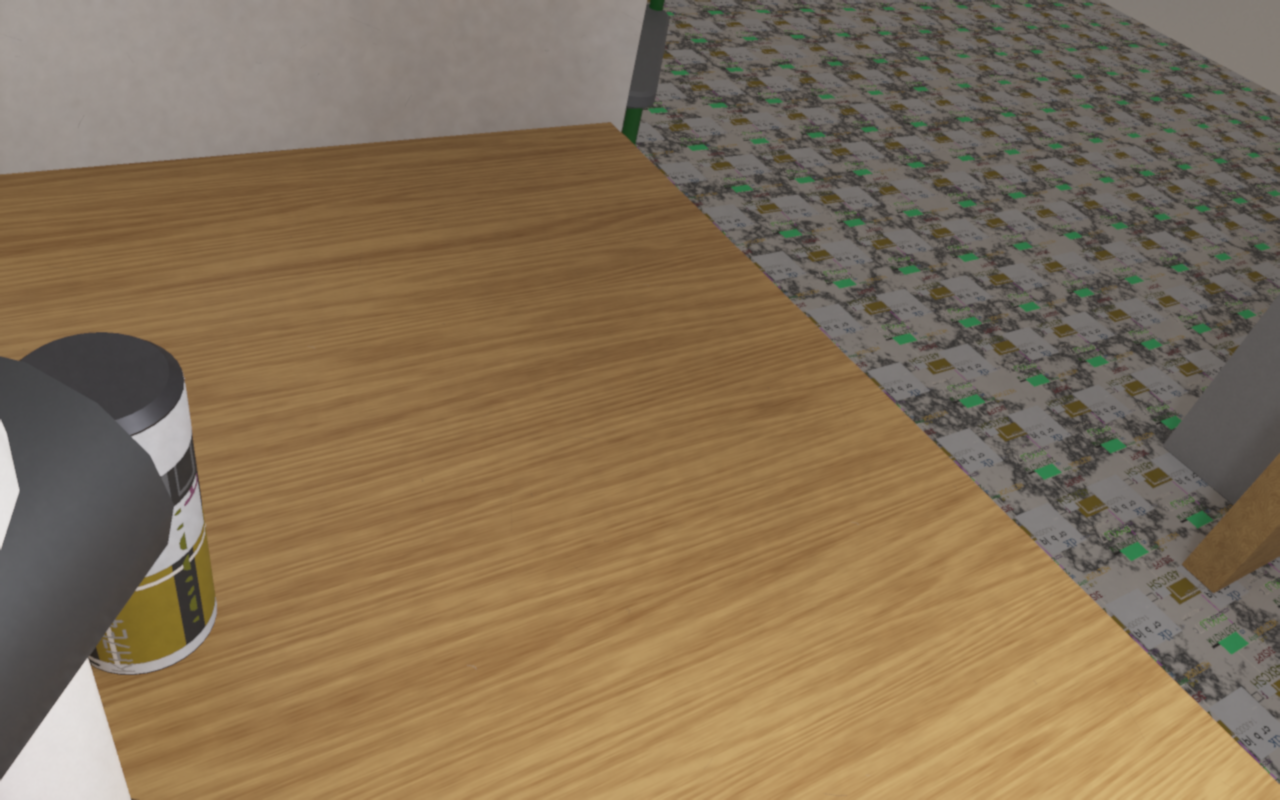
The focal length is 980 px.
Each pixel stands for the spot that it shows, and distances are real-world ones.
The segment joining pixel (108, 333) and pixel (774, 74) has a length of 286.2 centimetres.
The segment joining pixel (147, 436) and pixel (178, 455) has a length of 2.0 centimetres.
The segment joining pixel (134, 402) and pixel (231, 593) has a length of 13.7 centimetres.
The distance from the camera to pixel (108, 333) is 32.8 centimetres.
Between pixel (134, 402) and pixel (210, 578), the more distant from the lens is pixel (210, 578).
